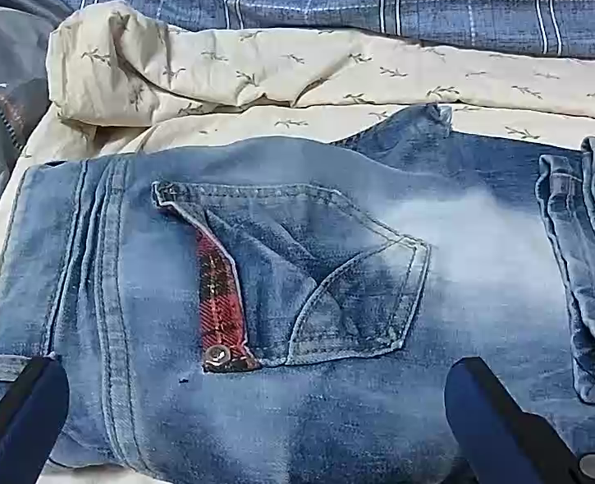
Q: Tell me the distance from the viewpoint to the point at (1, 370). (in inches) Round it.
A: Close to 7 in.
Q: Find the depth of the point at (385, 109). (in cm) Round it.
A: 39 cm from the camera.
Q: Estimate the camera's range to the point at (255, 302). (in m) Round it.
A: Roughly 0.20 m.
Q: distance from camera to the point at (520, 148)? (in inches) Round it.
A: It's roughly 11 in from the lens.
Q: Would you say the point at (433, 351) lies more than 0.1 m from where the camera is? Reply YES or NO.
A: YES.
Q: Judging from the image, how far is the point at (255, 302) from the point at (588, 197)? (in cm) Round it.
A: ~20 cm
